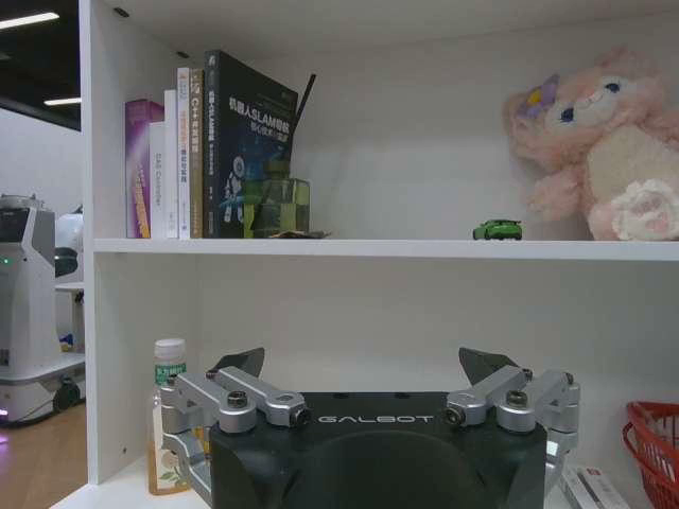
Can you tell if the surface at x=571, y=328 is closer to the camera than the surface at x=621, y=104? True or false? False.
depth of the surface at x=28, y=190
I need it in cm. 364.3 centimeters.
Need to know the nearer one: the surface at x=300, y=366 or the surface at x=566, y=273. The surface at x=566, y=273.
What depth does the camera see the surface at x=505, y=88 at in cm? 63.2 centimeters.
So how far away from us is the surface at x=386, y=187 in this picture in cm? 68.8 centimeters.
